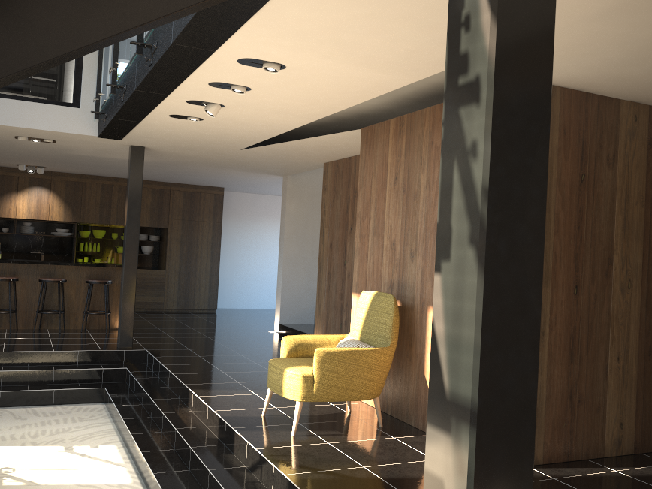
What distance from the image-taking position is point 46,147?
959 cm

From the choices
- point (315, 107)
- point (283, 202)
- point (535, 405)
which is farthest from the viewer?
point (283, 202)

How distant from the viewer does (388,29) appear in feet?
12.3

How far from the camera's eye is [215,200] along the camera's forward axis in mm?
14335

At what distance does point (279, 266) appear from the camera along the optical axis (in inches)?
455

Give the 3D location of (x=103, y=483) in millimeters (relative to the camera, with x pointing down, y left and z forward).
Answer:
(1930, 1799, 5432)

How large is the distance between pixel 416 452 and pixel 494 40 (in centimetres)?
397

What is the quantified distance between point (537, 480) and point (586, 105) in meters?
2.66

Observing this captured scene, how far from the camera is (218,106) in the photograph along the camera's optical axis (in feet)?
19.7

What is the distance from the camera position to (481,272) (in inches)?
55.0

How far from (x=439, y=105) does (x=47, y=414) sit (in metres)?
5.42

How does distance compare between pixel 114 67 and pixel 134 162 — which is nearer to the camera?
pixel 114 67

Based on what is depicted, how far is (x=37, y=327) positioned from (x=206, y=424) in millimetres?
5506

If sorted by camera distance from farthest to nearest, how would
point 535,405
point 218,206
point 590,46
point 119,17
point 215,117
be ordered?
point 218,206
point 215,117
point 590,46
point 119,17
point 535,405

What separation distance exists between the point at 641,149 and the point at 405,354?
98.3 inches

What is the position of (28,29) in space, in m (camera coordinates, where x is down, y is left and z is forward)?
(-0.61, 0.84, 1.90)

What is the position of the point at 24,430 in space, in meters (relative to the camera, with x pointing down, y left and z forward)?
(1.88, 3.05, 6.81)

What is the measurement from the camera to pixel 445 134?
60.3 inches

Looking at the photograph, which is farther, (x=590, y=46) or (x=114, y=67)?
(x=114, y=67)

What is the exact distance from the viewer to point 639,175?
5.07m

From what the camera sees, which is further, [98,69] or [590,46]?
[98,69]

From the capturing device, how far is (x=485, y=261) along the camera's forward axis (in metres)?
1.39

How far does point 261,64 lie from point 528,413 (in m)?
3.68
